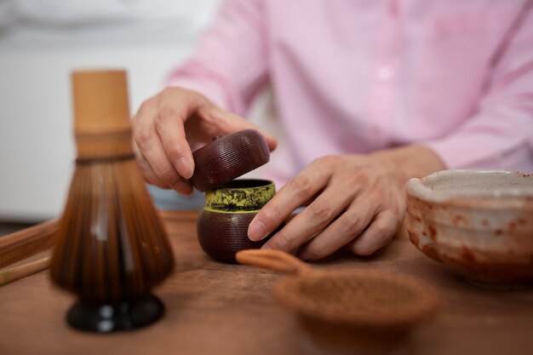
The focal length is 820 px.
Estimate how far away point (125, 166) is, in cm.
47.4
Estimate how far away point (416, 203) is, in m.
0.515
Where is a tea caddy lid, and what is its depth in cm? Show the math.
Pixel: (228, 158)
Edges: (191, 178), (265, 140)
Size in pixels = sqrt((265 - 191)**2 + (178 - 140)**2) = 83 px
Physical size ~ 5.7 cm
Distance from the camera = focal length * physical size / size in pixels = 820 * 5.7 / 83 = 56.3 cm
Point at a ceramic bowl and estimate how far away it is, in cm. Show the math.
Pixel: (475, 224)
Edges: (407, 186), (531, 254)
Size in pixels = sqrt((531 - 407)**2 + (254 - 186)**2) = 141 px
Physical size ~ 8.5 cm
Distance from the camera = focal length * physical size / size in pixels = 820 * 8.5 / 141 = 49.4 cm
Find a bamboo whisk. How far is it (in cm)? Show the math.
Pixel: (109, 216)
Edges: (99, 73), (117, 329)
Size in pixels = sqrt((117 - 99)**2 + (329 - 73)**2) = 257 px
Physical size ~ 14.6 cm
Distance from the camera = focal length * physical size / size in pixels = 820 * 14.6 / 257 = 46.6 cm
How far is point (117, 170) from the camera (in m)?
0.470
